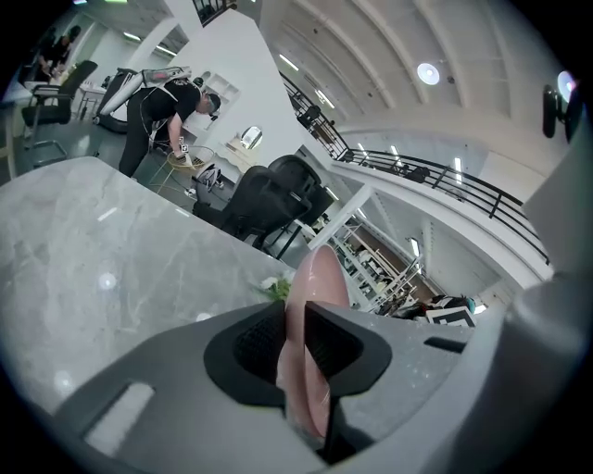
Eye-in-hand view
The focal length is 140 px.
[request] how far away is the surface at [197, 160] from the camera in this shot
[reply] 96.9 in
[request] What is the depth value of the surface at [202, 214]?
[reply] 30.7 in
[request] Straight-line distance, the surface at [182, 232] to the surface at [202, 214]?
[reply] 19.6 in
[request] Is the surface at [182, 232] less than 30 in out from the lens? Write 1 for yes and 0 for no.
[reply] 1
[request] Which of the surface at [233, 342] and the surface at [282, 186] is at the front, depth-wise?
[reply] the surface at [233, 342]
